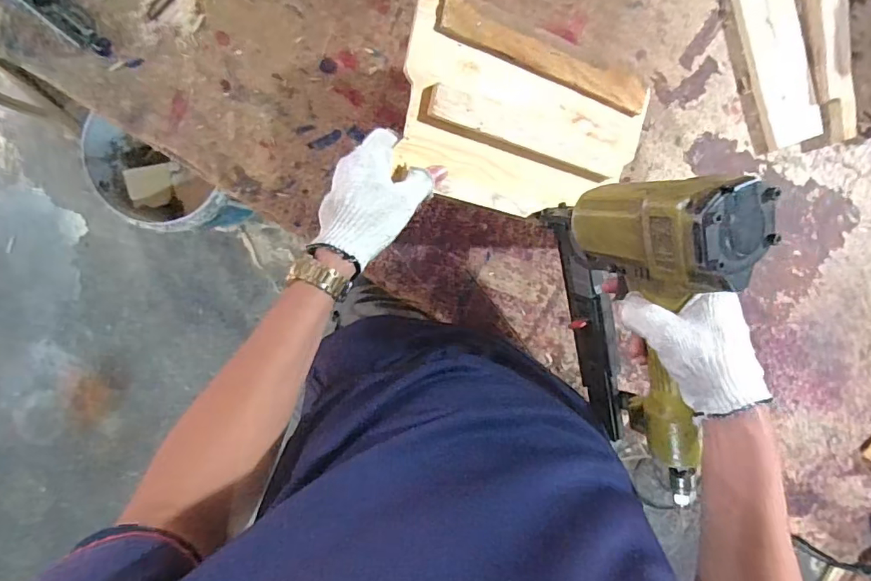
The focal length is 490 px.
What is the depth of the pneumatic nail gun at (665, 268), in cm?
45.6
